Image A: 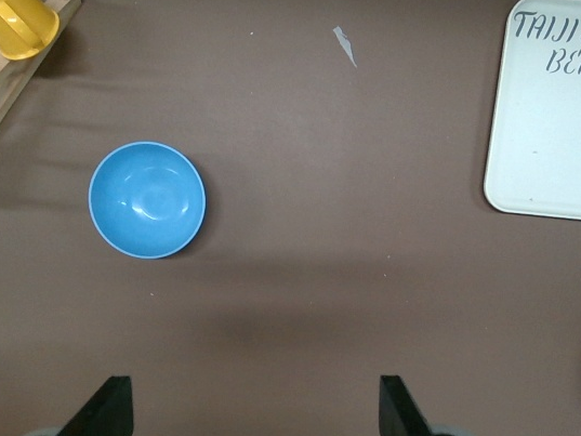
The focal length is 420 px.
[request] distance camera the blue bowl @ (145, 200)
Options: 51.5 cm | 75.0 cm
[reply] 51.5 cm
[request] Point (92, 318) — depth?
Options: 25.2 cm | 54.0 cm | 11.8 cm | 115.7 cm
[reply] 54.0 cm
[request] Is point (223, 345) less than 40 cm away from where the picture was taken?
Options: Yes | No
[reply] No
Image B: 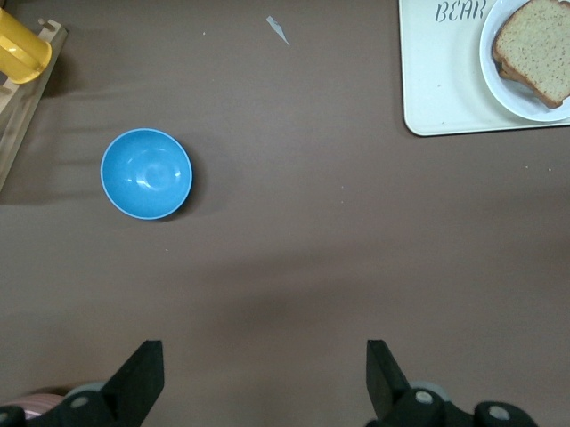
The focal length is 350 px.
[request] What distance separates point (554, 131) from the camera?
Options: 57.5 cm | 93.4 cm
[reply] 57.5 cm
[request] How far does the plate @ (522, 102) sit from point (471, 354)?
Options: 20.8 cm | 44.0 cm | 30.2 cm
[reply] 44.0 cm
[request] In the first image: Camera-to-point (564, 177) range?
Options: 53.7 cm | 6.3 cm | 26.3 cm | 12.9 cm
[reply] 53.7 cm
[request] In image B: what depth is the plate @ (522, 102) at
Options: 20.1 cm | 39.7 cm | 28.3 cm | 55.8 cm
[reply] 55.8 cm
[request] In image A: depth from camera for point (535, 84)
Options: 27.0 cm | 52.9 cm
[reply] 52.9 cm
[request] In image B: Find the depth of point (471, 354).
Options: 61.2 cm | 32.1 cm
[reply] 61.2 cm
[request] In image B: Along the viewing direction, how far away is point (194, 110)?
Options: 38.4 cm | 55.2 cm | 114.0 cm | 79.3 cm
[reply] 55.2 cm
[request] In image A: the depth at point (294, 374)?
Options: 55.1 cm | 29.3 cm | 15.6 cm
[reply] 55.1 cm
